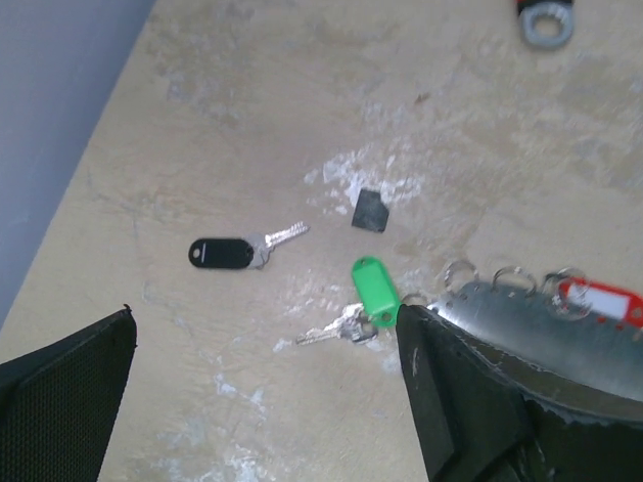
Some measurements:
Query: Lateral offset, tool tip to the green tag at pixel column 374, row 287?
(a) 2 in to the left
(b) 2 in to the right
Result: (b) 2 in to the right
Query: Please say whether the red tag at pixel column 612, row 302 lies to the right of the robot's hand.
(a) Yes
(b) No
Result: (a) Yes
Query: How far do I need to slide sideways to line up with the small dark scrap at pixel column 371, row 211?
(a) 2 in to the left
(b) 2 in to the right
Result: (b) 2 in to the right
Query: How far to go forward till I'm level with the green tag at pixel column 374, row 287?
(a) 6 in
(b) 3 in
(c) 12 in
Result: (b) 3 in
